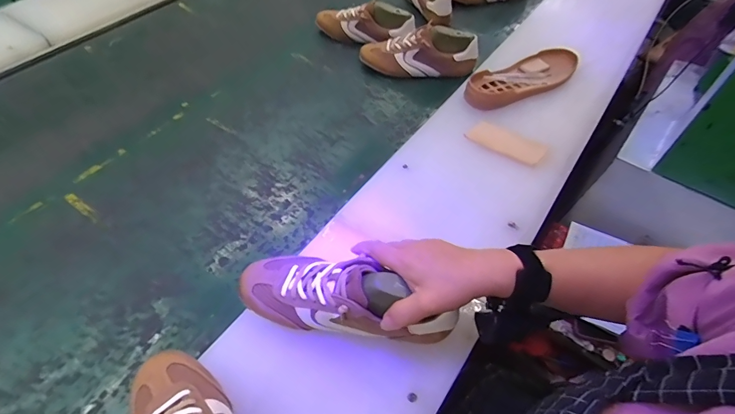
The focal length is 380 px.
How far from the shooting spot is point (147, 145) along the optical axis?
725mm

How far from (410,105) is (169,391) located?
0.637 meters

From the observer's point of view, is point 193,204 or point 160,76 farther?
point 160,76

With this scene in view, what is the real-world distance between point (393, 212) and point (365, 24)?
55.1 cm

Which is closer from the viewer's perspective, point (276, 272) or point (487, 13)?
point (276, 272)

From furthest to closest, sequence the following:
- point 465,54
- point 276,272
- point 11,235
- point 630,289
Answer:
point 465,54, point 11,235, point 276,272, point 630,289

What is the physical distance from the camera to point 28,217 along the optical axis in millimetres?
610

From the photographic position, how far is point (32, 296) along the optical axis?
52.5 centimetres

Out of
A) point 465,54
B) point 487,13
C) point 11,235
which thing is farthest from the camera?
point 487,13

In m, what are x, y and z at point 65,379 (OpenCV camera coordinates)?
(-0.366, 0.209, 0.463)

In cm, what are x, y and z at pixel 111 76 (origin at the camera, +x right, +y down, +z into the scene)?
(-57.6, -29.3, 85.9)

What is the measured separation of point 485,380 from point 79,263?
24.70 inches

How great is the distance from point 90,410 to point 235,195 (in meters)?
0.342

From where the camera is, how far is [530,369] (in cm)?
82.2

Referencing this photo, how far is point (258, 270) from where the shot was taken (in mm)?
447

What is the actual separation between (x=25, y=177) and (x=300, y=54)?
0.598 metres

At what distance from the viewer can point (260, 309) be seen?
431 millimetres

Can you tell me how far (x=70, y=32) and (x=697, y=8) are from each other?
1718mm

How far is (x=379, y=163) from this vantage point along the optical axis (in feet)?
2.256

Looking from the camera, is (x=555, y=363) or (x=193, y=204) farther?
(x=555, y=363)

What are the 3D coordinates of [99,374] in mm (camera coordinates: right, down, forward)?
(-327, 204, 467)

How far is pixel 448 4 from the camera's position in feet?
3.157

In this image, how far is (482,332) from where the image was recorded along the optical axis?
15.31 inches
